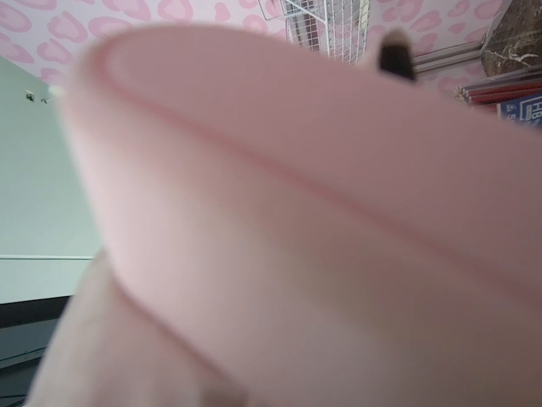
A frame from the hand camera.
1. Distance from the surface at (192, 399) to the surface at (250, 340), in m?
0.02 m
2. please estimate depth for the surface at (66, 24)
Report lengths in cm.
51 cm
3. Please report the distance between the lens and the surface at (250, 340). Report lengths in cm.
8 cm
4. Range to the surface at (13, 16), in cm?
49 cm
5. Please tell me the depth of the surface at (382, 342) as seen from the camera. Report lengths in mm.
70 mm
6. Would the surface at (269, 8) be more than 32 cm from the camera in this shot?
yes
